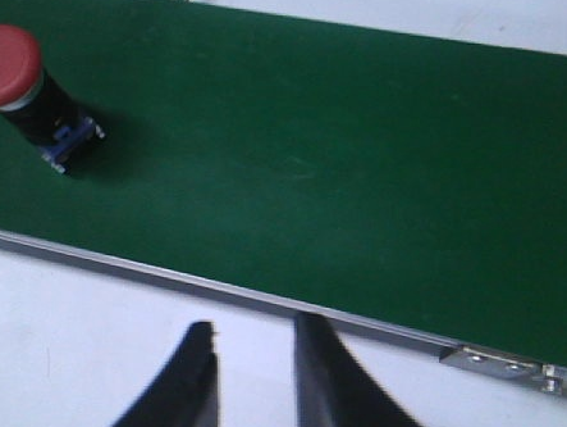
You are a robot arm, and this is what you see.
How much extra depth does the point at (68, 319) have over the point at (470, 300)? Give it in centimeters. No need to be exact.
8 centimetres.
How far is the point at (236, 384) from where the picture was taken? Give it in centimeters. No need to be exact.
35 centimetres.
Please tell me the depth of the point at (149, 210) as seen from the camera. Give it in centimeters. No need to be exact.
30 centimetres.
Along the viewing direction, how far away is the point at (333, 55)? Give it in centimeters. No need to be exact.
32 centimetres.
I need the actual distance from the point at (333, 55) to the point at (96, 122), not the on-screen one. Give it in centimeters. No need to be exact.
13 centimetres.
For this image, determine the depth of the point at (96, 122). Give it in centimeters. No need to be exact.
31 centimetres.
